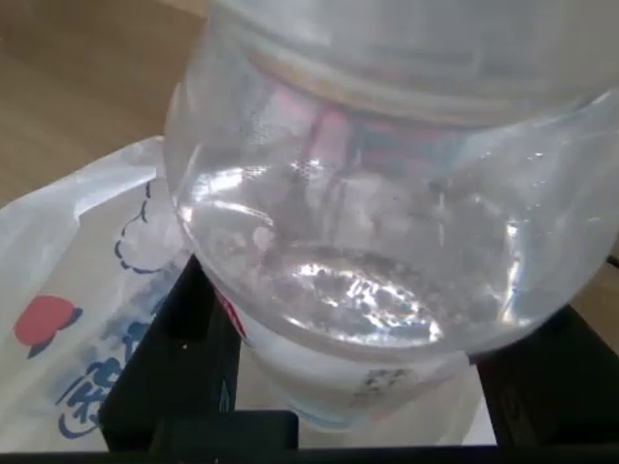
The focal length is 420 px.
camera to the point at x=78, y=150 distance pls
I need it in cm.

35.7 cm.

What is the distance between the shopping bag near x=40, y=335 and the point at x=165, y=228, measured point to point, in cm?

7.7 cm.

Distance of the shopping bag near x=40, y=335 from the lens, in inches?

7.8 in.

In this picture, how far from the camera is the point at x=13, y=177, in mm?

343 mm.

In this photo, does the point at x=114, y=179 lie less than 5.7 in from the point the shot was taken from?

No.

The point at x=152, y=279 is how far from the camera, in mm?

228 mm.

